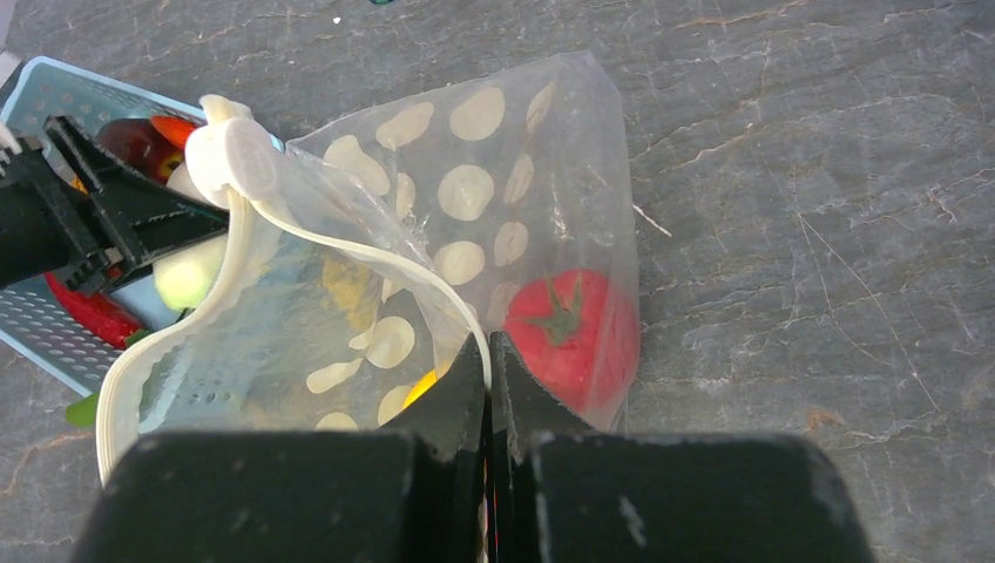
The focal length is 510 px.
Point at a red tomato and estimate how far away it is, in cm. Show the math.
Pixel: (572, 325)
Opposite edges: (529, 284), (628, 384)
Span in the image = √((628 - 529)² + (384 - 284)²) = 141 px
Real span ≈ 9.3 cm
Distance = focal length × real span / span in the image = 510 × 9.3 / 141 = 33.6 cm
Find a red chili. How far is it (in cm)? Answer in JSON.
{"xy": [94, 311], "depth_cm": 42.7}
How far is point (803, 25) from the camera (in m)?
0.33
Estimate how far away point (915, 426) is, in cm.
26.9
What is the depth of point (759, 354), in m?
0.30
